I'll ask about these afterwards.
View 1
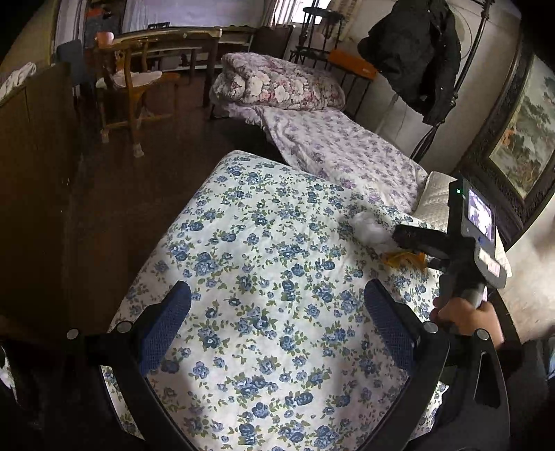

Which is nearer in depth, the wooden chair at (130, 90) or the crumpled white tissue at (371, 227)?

the crumpled white tissue

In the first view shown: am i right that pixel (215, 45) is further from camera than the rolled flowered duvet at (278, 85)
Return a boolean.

true

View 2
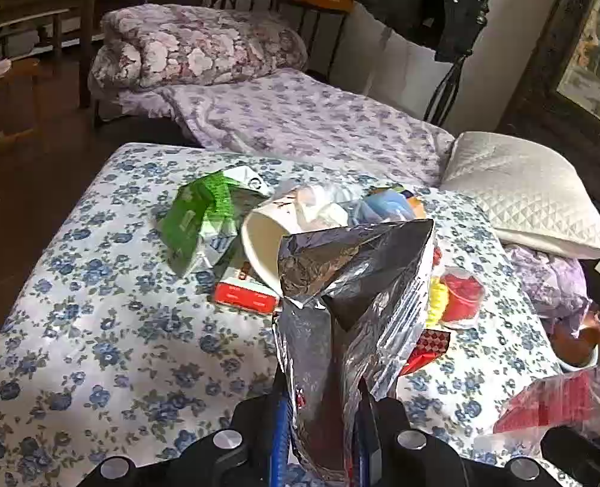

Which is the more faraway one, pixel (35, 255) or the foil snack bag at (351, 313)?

pixel (35, 255)

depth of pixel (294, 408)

0.094 m

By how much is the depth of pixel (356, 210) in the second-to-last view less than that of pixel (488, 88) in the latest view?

0.912 m

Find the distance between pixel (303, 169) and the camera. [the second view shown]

0.450 m

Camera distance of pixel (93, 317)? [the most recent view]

0.238 m

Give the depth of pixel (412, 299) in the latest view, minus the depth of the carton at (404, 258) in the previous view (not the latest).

-0.176 m

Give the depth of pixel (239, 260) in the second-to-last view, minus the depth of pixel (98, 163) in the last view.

-1.062 m

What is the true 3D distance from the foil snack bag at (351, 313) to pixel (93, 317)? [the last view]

0.216 m

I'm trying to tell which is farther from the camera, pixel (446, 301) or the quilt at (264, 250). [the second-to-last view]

the quilt at (264, 250)

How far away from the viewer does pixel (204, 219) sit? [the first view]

0.253 m

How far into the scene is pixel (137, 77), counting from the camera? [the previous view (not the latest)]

0.860 m

